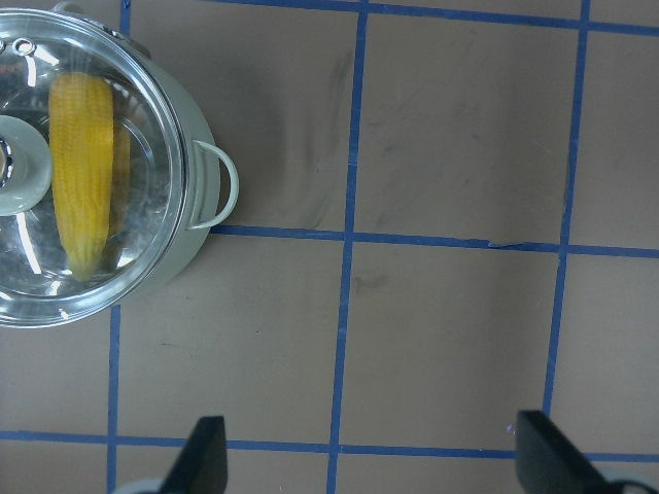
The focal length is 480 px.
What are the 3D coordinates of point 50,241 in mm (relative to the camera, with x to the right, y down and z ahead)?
(-233, -2, 388)

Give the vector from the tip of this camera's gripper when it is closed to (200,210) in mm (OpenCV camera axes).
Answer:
(-122, -87, 230)

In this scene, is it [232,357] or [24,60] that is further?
[232,357]

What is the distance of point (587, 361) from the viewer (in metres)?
0.532

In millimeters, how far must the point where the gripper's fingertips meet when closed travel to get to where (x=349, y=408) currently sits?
387

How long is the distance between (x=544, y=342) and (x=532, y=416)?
1.418ft

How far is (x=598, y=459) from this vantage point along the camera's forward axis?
1.785 ft

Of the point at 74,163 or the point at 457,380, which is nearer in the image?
the point at 74,163

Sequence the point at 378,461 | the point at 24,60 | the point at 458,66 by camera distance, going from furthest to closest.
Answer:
the point at 378,461 > the point at 458,66 > the point at 24,60

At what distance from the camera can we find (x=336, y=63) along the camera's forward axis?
0.492 metres

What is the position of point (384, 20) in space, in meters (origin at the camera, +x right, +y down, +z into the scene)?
(0.050, -0.231, 0.491)

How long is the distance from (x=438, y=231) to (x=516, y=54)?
0.203 metres

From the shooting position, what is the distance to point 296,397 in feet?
1.715

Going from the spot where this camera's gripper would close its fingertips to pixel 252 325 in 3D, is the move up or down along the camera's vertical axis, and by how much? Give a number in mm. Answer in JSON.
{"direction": "down", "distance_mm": 28}

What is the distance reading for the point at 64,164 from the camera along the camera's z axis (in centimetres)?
38.8

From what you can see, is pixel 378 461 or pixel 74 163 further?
pixel 378 461

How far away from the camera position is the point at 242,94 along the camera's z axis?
0.491 meters

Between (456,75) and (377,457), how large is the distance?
42.5 centimetres

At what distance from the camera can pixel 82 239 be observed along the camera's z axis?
392 millimetres

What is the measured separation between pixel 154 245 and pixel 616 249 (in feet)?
1.558

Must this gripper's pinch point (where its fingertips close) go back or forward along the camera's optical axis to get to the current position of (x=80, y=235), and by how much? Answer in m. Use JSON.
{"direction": "forward", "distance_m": 0.232}

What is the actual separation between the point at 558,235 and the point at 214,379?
1.333ft

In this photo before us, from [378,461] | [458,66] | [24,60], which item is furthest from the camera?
[378,461]

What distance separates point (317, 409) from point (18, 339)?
1.085 ft

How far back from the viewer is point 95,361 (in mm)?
512

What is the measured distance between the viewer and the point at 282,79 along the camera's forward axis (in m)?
0.492

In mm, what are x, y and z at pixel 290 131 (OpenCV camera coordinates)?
(-47, -118, 497)
